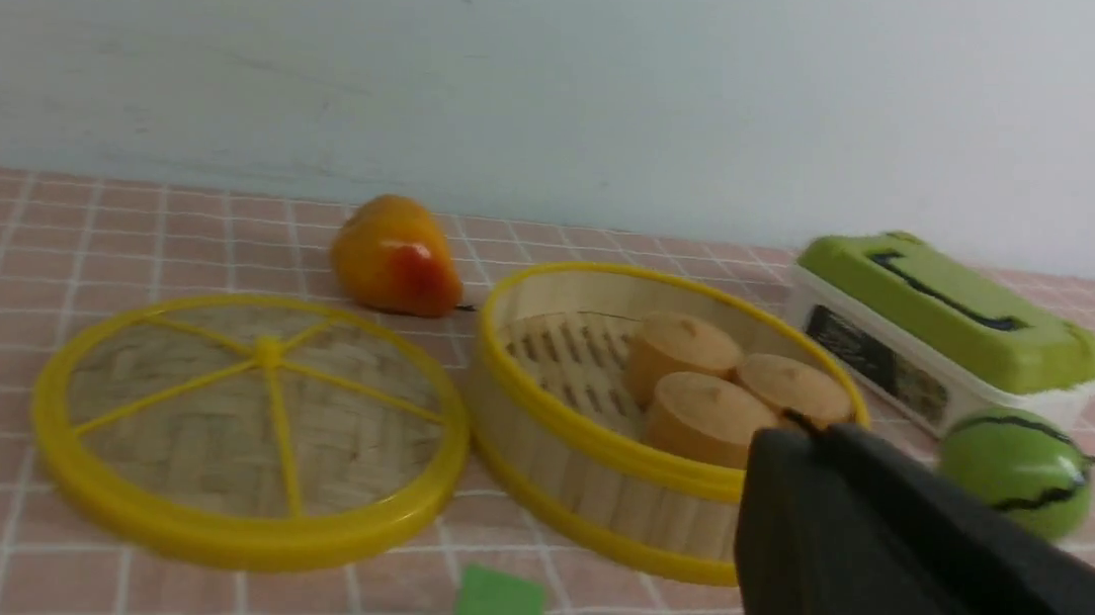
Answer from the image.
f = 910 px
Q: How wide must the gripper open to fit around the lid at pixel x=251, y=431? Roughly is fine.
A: about 0.20 m
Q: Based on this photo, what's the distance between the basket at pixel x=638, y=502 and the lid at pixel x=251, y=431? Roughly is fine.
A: about 0.18 m
